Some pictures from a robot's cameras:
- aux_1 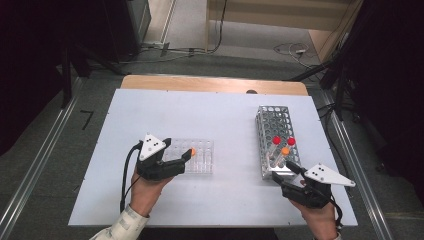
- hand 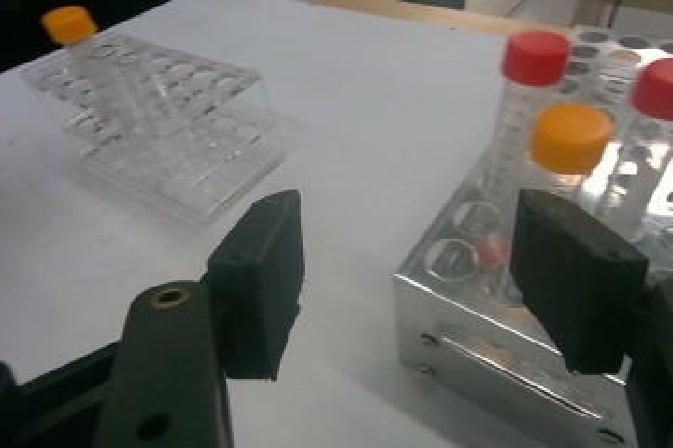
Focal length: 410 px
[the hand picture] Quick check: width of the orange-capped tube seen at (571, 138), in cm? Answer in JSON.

{"answer_cm": 1.9}

